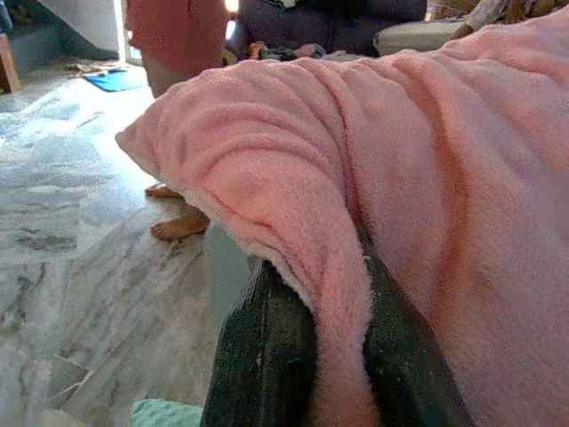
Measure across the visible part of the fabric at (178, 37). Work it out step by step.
Real size ≈ 23.8 cm
Endpoints: (132, 37), (224, 37)
Apparent size = 224 − 132 = 92 px
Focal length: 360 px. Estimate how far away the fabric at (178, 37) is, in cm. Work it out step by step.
Depth = focal length × real size ÷ apparent size = 360 × 23.8 ÷ 92 = 93.1 cm
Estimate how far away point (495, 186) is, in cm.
9.4
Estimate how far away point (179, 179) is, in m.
0.105
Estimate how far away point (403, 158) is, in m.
0.107
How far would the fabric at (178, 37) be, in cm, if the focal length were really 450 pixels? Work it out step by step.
Depth = focal length × real size ÷ apparent size = 450 × 23.8 ÷ 92 = 116.4 cm
